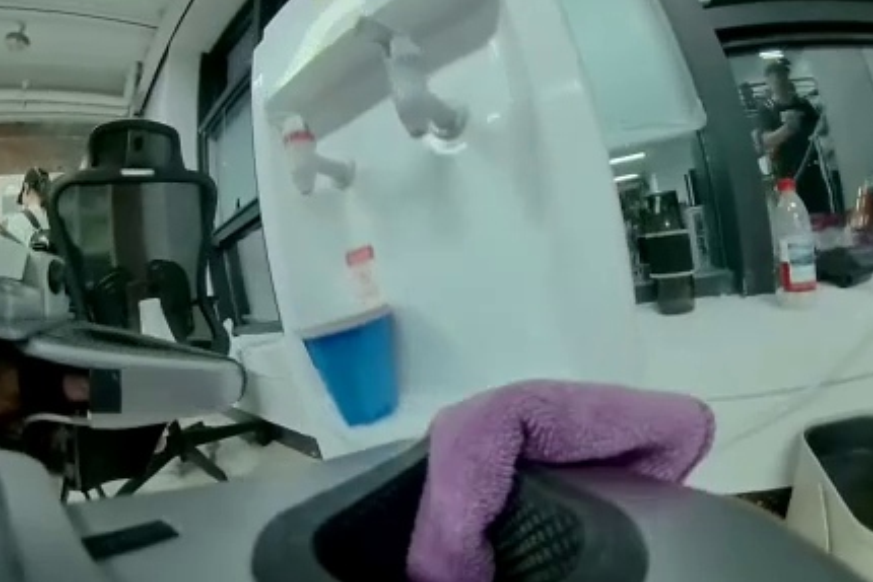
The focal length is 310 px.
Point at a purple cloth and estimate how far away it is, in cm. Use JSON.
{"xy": [654, 434], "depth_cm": 6.8}
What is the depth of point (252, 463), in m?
0.905
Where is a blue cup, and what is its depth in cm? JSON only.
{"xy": [352, 353], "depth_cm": 19.5}
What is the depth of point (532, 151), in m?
0.172
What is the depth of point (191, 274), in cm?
79.5
